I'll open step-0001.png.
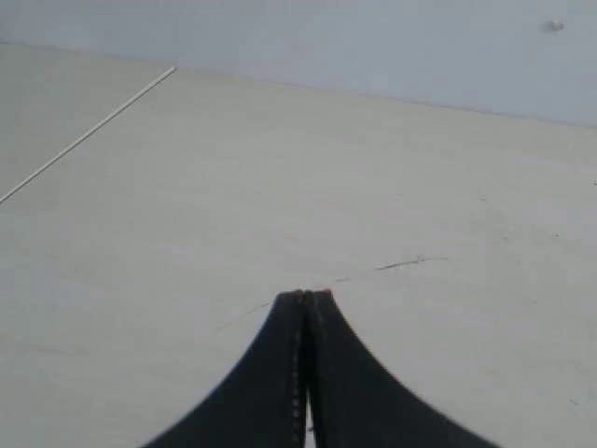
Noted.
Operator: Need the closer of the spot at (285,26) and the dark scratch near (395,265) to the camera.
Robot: dark scratch near (395,265)
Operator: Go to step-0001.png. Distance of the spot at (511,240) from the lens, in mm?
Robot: 420
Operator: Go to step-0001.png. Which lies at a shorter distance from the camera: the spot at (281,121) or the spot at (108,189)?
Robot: spot at (108,189)
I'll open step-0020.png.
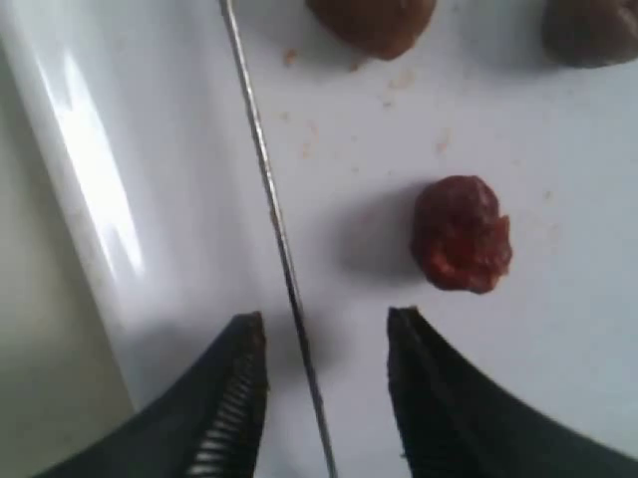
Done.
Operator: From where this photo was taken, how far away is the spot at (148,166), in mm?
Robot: 127
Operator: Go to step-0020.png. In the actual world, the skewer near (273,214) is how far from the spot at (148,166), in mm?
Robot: 35
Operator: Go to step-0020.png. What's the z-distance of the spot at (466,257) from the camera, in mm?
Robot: 110
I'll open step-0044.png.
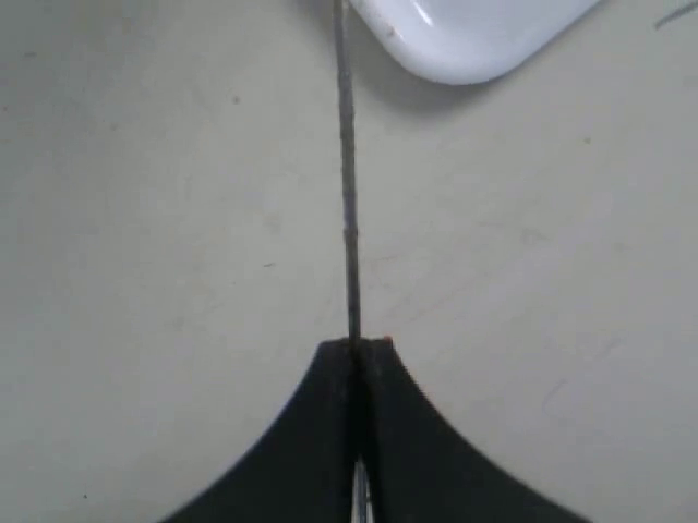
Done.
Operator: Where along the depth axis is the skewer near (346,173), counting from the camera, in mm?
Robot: 201
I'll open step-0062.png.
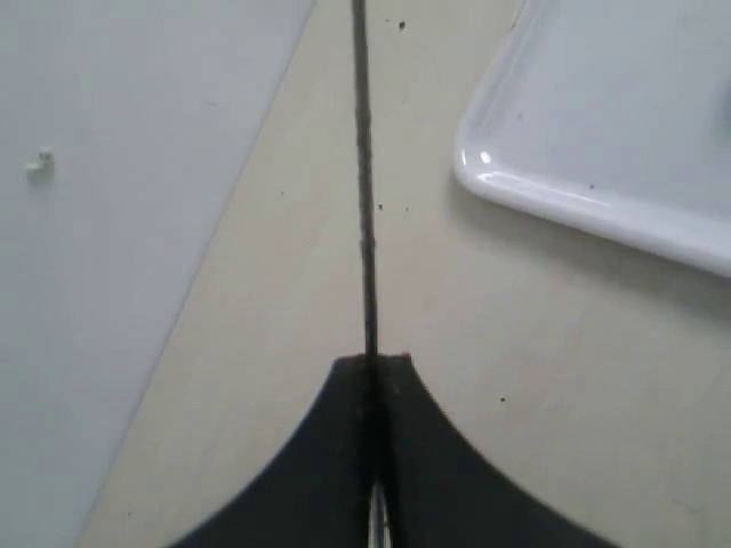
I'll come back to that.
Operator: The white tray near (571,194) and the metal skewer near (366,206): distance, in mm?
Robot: 125
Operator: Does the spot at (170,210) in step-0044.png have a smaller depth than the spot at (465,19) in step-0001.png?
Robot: Yes
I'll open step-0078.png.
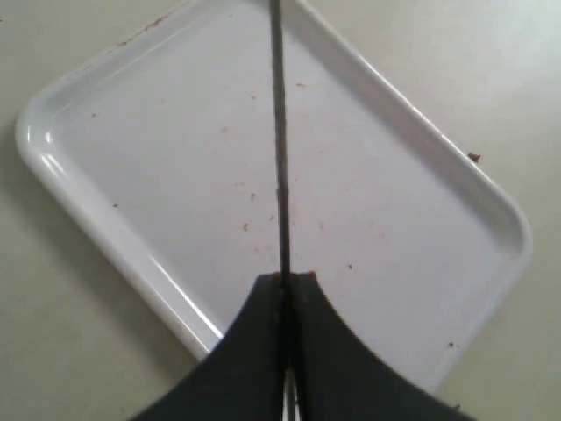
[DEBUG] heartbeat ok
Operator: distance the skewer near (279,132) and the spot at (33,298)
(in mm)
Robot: 159
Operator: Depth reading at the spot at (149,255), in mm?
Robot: 230
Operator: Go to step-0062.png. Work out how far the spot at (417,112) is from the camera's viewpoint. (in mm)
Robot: 323
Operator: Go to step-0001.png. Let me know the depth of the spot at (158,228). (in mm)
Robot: 402
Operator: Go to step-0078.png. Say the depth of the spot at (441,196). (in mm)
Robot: 269
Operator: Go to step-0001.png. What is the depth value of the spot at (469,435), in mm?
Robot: 60
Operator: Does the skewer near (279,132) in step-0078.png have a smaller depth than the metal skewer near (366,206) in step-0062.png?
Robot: Yes
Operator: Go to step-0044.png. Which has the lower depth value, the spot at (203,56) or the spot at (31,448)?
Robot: spot at (203,56)
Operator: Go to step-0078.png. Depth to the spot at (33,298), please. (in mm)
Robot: 217
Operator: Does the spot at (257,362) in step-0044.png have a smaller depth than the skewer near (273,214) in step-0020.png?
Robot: No
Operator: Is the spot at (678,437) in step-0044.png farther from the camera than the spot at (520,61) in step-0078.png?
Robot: No
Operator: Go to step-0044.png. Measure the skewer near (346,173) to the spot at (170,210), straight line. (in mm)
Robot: 76
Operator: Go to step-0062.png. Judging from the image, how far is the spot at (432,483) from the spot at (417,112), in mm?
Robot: 274
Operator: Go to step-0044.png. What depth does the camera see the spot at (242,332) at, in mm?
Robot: 224
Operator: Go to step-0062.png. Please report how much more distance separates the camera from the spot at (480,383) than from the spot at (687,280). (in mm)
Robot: 39
